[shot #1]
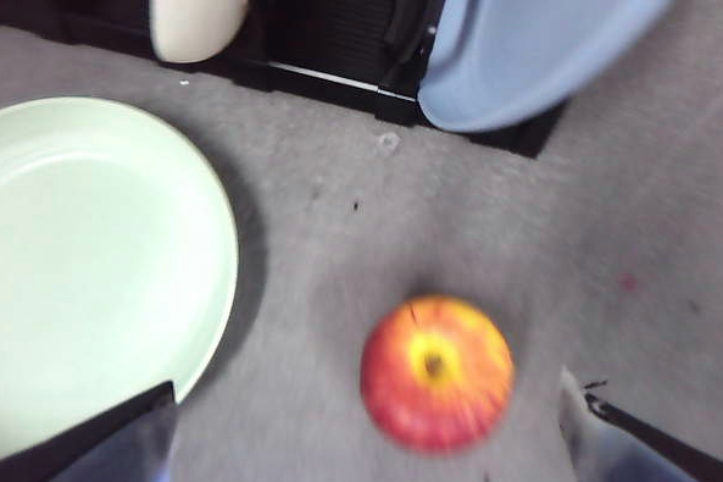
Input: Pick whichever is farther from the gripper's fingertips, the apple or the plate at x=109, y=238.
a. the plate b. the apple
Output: a
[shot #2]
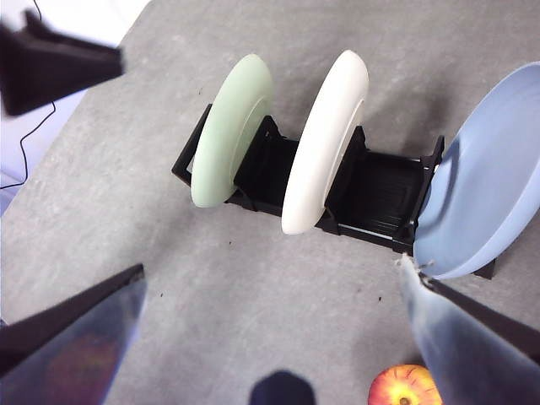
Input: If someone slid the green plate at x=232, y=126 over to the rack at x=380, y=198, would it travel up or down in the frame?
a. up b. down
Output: b
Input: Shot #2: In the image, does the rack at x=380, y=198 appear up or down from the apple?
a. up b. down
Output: a
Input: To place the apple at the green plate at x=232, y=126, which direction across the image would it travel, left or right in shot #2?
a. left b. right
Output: a
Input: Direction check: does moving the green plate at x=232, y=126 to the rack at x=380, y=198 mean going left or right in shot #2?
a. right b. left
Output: a
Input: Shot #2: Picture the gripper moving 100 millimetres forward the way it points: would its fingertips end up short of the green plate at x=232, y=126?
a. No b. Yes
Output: b
